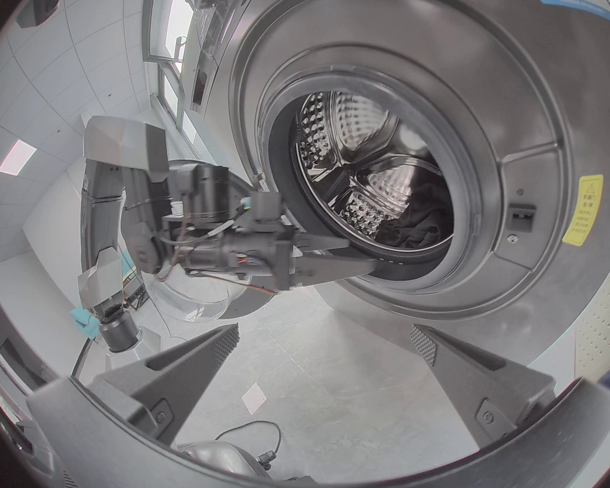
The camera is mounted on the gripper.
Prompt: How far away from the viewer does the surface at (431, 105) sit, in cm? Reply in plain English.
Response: The estimated depth of the surface at (431, 105) from the camera is 8.5 centimetres.

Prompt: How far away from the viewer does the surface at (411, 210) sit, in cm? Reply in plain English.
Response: The estimated depth of the surface at (411, 210) from the camera is 35.3 centimetres.

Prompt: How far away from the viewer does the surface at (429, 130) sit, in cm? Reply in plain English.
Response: The estimated depth of the surface at (429, 130) from the camera is 9.7 centimetres.

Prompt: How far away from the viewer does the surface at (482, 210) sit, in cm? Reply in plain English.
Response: The estimated depth of the surface at (482, 210) from the camera is 10.4 centimetres.

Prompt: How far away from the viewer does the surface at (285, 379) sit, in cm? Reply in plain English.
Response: The estimated depth of the surface at (285, 379) from the camera is 54.4 centimetres.

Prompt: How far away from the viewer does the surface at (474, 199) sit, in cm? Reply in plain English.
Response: The estimated depth of the surface at (474, 199) from the camera is 10.4 centimetres.

